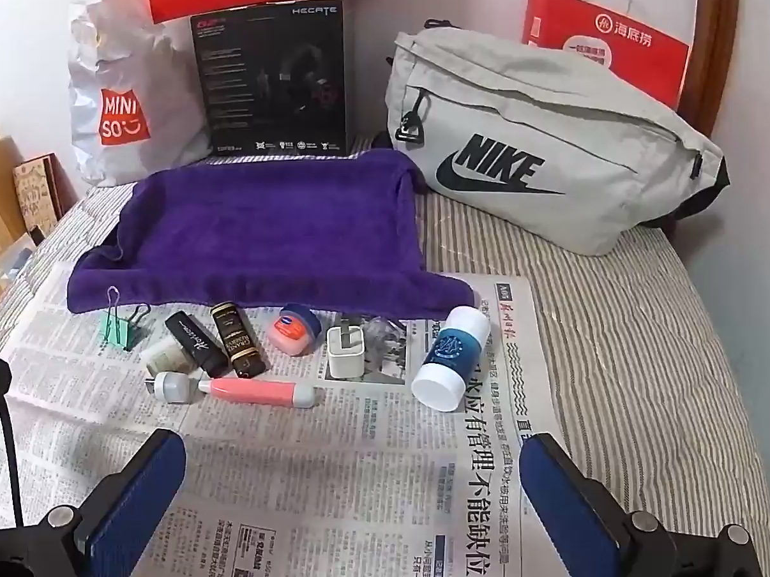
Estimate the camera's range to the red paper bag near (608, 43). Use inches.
Approximately 12.8 inches.

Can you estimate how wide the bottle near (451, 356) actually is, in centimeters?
Roughly 3.6 centimeters.

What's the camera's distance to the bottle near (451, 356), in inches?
It's roughly 10.3 inches from the lens.

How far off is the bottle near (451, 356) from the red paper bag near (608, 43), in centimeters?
Around 46.1 centimeters, point to point.

